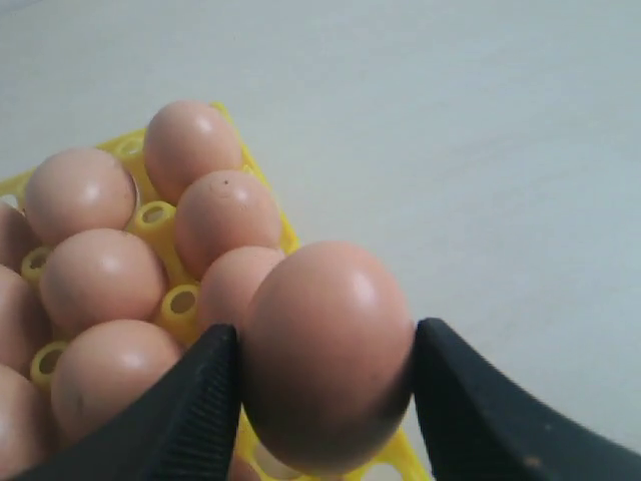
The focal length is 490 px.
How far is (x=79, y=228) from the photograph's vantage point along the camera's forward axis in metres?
0.19

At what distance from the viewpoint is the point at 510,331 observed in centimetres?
21.3

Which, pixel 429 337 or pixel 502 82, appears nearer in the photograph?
pixel 429 337

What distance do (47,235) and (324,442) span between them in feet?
0.48

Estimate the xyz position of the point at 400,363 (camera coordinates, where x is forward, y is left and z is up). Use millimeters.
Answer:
(103, -17, -29)

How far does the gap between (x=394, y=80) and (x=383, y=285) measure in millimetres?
237

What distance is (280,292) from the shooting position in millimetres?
105

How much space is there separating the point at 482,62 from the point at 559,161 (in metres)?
0.09

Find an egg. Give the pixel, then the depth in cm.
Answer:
[323,402], 9.8 cm

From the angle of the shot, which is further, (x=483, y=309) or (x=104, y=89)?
(x=104, y=89)

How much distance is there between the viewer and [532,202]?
0.822 ft

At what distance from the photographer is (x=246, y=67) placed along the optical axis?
34.3cm

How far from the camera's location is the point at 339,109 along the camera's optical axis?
1.007 feet

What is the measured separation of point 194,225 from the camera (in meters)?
0.17

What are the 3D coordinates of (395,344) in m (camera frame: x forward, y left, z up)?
(0.102, -0.016, -0.025)

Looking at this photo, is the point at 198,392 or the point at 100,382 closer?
the point at 198,392

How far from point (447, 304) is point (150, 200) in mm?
139

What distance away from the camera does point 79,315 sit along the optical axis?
165 millimetres
